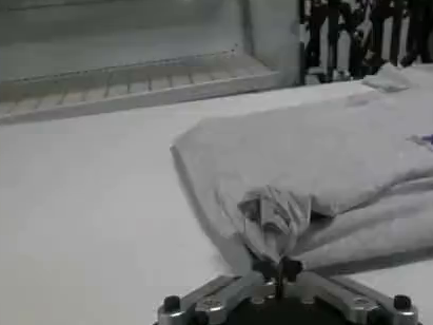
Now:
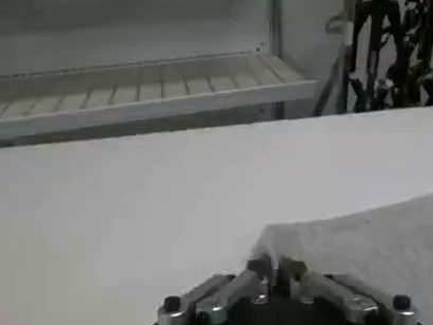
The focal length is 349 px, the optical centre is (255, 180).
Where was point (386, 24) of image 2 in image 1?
[340, 23]
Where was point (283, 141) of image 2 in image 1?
[243, 106]
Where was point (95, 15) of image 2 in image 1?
[87, 25]
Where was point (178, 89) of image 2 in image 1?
[163, 83]
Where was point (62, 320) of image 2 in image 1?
[94, 198]
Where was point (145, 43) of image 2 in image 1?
[133, 48]
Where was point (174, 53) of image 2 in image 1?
[158, 56]
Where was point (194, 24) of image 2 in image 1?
[175, 30]
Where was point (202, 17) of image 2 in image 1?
[182, 23]
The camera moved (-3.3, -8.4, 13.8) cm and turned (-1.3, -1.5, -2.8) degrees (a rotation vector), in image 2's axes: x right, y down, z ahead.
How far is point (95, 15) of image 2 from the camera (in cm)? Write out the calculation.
In image 1: (87, 25)
Lens distortion: small
Without the rotation = (87, 25) rotated by (1.3, 1.5, 2.8) degrees = (104, 10)
Shift in x = 104 - 95 = 9 px, too small to triangulate
Estimated depth ≈ 96.8 cm
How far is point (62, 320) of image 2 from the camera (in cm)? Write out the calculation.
In image 1: (94, 198)
Lens distortion: small
Without the rotation = (94, 198) rotated by (1.3, 1.5, 2.8) degrees = (105, 182)
Shift in y = 182 - 320 = -138 px
Pixels from centre = 182 - 180 = 2 px
Depth = (focal length × move down - pixels from centre × move ahead) / shift = (349 × (-8.4) - 2 × 13.8) / (-138) = (-2931.6 - 27.6) / (-138) = -2959.2 / (-138) = 21.4 cm
